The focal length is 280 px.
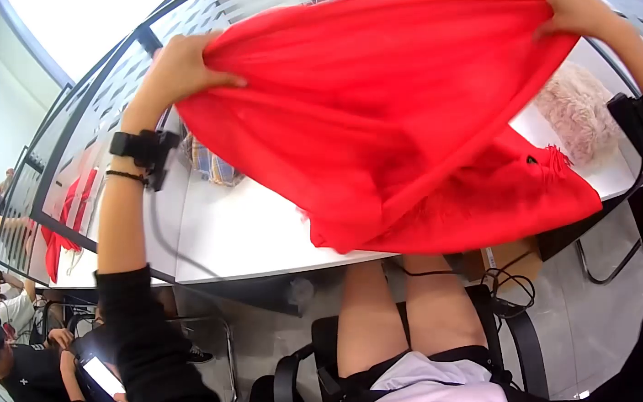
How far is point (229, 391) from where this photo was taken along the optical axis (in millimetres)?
978

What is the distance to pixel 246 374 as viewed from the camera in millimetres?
1085

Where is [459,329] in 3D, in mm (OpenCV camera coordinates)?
(275, 262, 477)

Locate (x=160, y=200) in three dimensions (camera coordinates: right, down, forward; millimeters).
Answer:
(-335, -2, 514)

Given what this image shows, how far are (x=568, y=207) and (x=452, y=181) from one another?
0.221 meters

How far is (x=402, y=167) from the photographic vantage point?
0.418 meters

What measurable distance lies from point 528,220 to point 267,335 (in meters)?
1.195

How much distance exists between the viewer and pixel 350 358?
0.535 metres

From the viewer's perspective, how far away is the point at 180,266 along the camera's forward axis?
0.515 metres

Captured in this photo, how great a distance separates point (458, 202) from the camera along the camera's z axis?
413 millimetres

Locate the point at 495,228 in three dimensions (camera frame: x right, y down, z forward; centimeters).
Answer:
(26.6, 4.2, 37.0)

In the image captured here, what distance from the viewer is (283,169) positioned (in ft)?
1.140

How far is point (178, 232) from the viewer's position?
1.858ft

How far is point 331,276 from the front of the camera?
1023 mm

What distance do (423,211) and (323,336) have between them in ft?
1.324

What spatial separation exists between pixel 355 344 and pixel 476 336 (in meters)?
0.261
